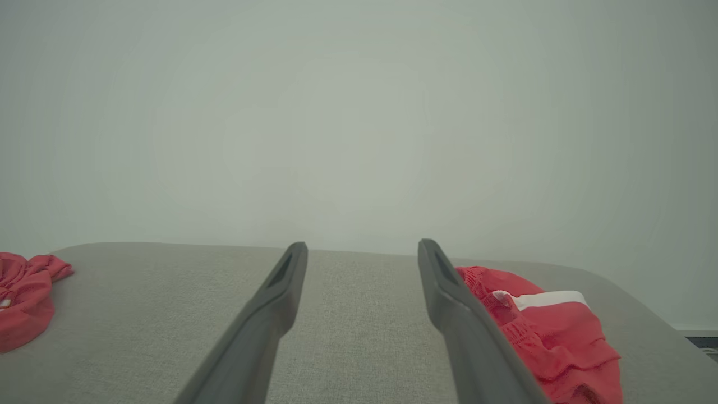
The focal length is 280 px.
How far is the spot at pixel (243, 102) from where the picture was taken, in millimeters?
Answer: Roughly 628 millimeters from the viewpoint.
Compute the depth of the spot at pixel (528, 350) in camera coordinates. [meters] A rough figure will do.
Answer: Approximately 0.24 meters.
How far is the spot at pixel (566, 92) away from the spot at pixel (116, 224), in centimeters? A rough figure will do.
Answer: It's about 117 centimeters.
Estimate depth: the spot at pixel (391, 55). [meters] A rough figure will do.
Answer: Roughly 0.57 meters from the viewpoint.
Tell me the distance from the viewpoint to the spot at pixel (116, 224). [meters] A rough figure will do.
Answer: It's roughly 0.77 meters from the lens.
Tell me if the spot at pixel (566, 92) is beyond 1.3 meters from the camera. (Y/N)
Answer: N
